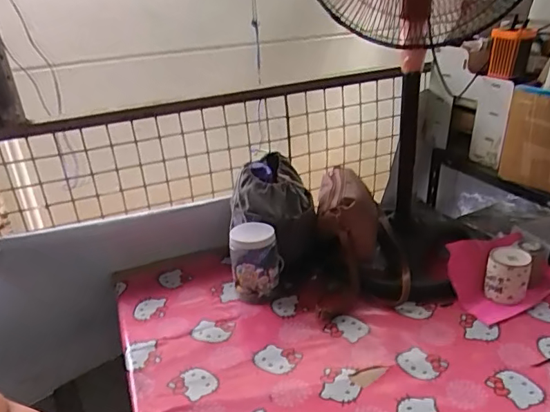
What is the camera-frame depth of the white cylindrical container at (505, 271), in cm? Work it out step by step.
Edge pixels: (507, 245), (507, 304)
True size parallel to the image plane ~ 12.3 cm
Size in the image = 304 - 245 = 59 px
Focal length ~ 480 px
Distance from the camera = focal length * true size / size in the image = 480 * 12.3 / 59 = 100.1 cm
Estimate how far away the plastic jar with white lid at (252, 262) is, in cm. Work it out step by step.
Edge pixels: (251, 222), (261, 301)
True size parallel to the image plane ~ 17.9 cm
Size in the image = sqrt((261 - 251)**2 + (301 - 222)**2) = 80 px
Distance from the camera = focal length * true size / size in the image = 480 * 17.9 / 80 = 107.4 cm
